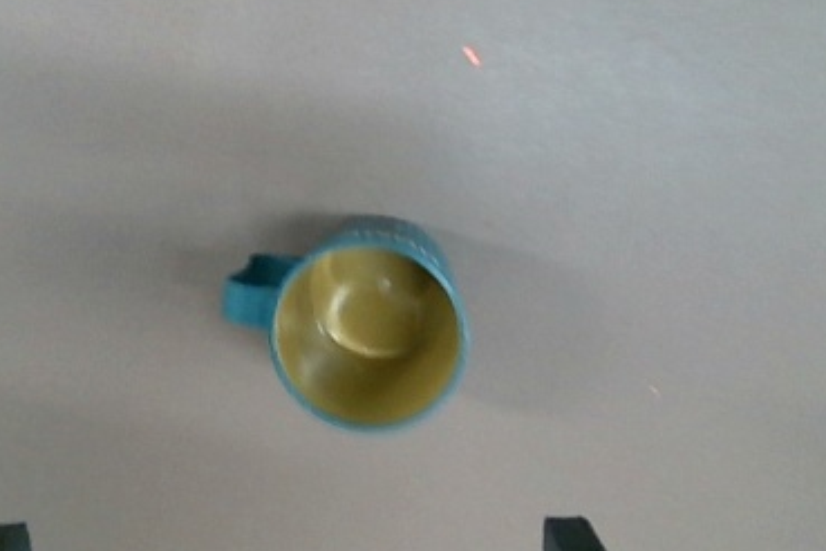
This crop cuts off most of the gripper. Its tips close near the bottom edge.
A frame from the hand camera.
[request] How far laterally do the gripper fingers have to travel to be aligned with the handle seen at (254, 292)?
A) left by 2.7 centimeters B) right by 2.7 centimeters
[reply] A)
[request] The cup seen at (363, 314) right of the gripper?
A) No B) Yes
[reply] B)
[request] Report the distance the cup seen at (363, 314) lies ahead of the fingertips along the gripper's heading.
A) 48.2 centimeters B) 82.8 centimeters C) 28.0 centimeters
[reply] C)
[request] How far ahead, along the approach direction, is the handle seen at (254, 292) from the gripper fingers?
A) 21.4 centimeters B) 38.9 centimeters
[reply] A)
